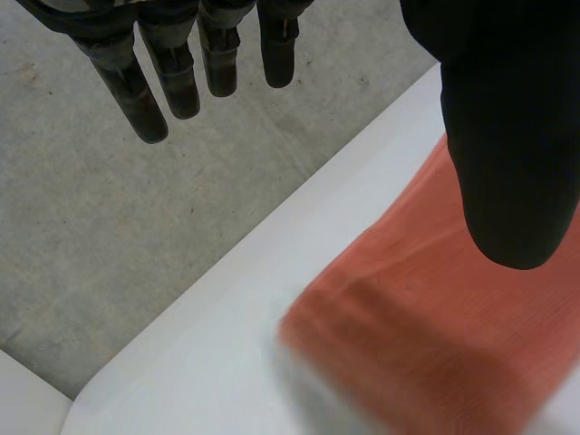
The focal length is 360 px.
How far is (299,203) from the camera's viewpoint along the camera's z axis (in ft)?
2.00

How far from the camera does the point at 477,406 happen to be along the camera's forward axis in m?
0.17

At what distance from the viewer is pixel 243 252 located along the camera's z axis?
1.954 ft

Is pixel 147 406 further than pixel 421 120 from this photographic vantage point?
No

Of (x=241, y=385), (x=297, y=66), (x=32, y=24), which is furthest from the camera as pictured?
(x=297, y=66)

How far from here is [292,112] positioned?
0.67 meters

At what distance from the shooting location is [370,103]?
2.371ft

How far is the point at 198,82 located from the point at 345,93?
0.929 ft

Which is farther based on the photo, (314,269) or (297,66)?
(297,66)

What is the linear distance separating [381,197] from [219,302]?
25.4 centimetres

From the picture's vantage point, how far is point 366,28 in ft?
2.30

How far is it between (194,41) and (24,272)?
46.3 cm

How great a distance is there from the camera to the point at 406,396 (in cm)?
19.7

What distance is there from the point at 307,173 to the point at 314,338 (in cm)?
44.8

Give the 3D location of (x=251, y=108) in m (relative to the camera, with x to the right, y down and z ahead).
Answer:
(-0.071, -0.203, 0.643)

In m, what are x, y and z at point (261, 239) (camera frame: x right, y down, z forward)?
(-0.048, 0.032, 0.586)

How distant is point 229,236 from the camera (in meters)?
0.66

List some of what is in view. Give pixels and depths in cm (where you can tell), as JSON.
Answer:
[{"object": "grey floor", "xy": [110, 236], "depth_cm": 58.9}, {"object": "towel", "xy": [435, 336]}]
